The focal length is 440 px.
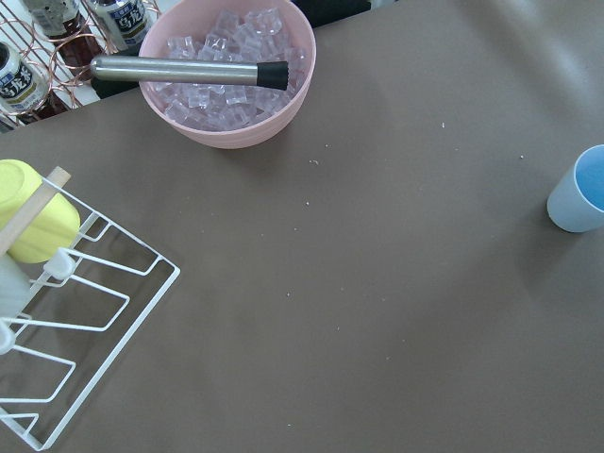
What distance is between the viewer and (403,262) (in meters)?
0.492

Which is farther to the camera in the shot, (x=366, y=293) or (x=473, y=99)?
(x=473, y=99)

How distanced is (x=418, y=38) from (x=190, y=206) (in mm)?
374

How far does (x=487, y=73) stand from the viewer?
0.564 metres

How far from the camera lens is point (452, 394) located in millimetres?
447

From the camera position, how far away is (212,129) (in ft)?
1.616

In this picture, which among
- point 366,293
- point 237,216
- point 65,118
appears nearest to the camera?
point 366,293

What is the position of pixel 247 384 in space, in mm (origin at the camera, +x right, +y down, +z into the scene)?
(-57, 163, 461)

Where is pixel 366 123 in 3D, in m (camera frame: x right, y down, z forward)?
(0.080, -0.133, 0.551)

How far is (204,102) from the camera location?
0.500 metres

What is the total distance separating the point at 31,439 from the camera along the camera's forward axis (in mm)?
451

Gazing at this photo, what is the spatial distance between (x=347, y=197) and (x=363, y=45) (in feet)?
0.725

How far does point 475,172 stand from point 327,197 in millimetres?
177

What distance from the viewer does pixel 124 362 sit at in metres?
0.475

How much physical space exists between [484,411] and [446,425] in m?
0.041

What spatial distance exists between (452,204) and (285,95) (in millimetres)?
231

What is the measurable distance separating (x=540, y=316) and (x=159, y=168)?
1.543 feet

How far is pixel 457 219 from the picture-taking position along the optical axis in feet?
1.656

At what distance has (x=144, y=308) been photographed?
490 millimetres

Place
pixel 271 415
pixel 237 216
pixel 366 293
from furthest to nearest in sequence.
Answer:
pixel 237 216
pixel 366 293
pixel 271 415

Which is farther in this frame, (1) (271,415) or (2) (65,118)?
(2) (65,118)

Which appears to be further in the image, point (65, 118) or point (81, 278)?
point (65, 118)

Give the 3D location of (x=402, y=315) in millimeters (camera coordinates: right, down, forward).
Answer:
(108, 94, 474)
